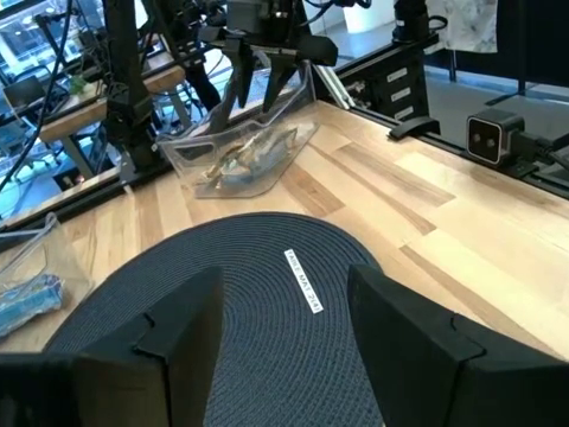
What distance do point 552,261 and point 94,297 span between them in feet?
1.568

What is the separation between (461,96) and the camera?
263.6 cm

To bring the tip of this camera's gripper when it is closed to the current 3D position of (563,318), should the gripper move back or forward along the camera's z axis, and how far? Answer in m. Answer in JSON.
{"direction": "forward", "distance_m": 0.166}

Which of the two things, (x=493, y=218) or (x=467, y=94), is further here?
(x=467, y=94)

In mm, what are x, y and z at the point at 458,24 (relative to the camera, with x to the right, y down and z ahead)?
(1132, -1240, 2611)

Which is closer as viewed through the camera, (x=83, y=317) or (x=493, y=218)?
(x=493, y=218)

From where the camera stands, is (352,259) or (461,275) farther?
(352,259)

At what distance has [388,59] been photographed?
805mm

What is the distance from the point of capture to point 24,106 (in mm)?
3348

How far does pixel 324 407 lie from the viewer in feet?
0.875

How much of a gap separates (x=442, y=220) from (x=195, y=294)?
1.158 feet

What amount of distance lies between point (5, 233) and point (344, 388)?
0.706 m

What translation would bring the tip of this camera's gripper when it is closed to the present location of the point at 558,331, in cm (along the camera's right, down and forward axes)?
(18.2, 5.9, 16.0)

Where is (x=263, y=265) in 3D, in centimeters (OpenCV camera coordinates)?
(-2.3, 5.6, 41.3)

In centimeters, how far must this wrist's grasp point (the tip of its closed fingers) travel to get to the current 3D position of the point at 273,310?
25.6

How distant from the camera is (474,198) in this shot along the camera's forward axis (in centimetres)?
40.0

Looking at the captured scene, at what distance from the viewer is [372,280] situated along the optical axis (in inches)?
3.72

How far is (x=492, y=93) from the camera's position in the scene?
2541 mm

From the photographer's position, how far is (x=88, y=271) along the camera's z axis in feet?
1.720

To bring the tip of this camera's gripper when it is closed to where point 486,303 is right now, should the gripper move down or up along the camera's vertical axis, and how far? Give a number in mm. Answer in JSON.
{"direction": "down", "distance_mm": 47}

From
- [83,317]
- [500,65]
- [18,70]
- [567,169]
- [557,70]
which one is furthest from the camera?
[18,70]

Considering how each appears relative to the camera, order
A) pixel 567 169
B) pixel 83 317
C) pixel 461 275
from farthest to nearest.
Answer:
pixel 83 317 → pixel 567 169 → pixel 461 275

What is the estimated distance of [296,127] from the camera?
0.675 meters

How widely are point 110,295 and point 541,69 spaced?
8.490 ft

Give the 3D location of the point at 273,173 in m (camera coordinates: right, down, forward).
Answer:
(-0.018, -0.059, 0.578)

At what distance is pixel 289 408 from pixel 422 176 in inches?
12.03

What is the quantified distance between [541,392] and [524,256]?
12.83 inches
